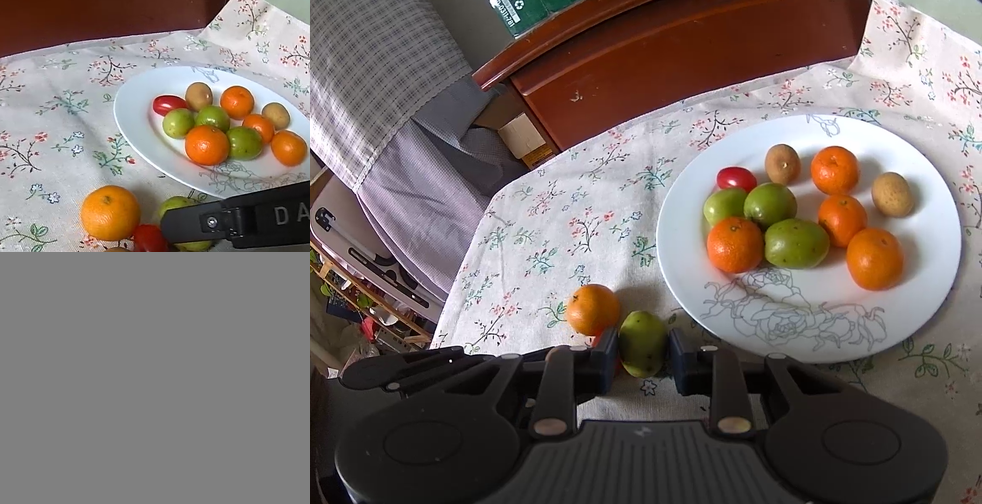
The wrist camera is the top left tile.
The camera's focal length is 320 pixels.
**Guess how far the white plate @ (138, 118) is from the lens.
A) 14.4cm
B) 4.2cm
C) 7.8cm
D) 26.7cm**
D)

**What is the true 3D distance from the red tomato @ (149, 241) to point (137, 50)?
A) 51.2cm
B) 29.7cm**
B)

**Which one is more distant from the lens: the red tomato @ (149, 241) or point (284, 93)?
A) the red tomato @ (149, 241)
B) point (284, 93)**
B)

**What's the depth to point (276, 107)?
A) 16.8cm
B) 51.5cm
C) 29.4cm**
C)

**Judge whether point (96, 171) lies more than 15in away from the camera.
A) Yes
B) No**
B)

